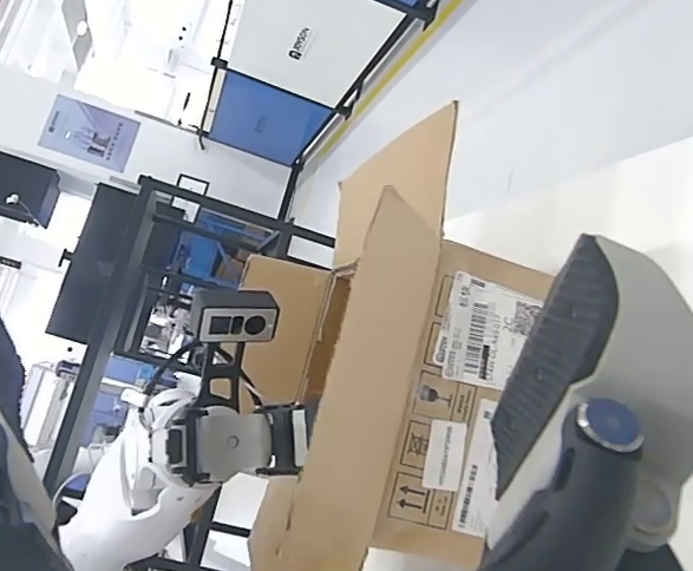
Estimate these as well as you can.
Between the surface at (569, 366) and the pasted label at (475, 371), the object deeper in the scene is the pasted label at (475, 371).
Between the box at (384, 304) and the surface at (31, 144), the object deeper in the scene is the surface at (31, 144).
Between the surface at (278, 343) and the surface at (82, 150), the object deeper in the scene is the surface at (82, 150).
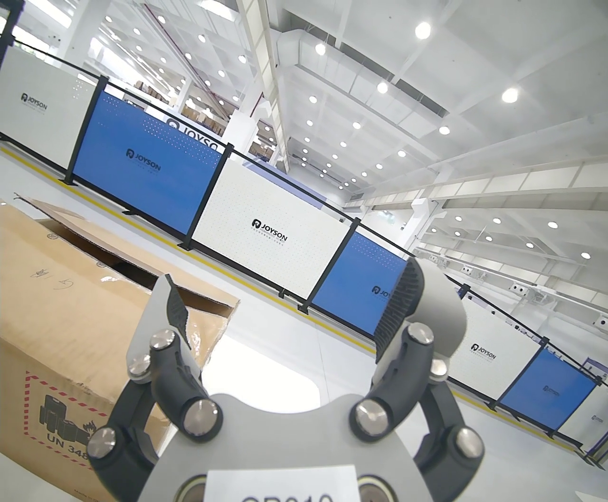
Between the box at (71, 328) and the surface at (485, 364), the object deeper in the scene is the surface at (485, 364).
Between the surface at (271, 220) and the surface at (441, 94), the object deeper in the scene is the surface at (441, 94).
